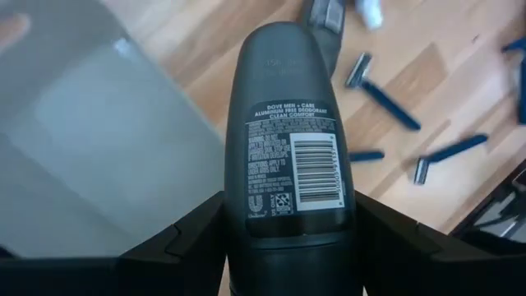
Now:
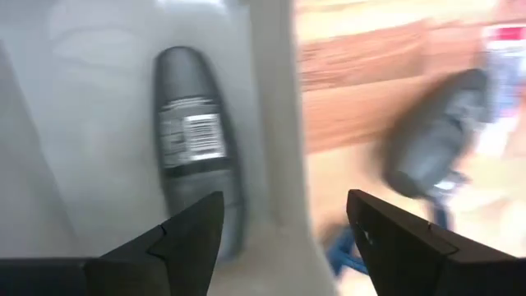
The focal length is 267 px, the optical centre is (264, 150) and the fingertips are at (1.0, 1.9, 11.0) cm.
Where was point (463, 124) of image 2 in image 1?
[332, 27]
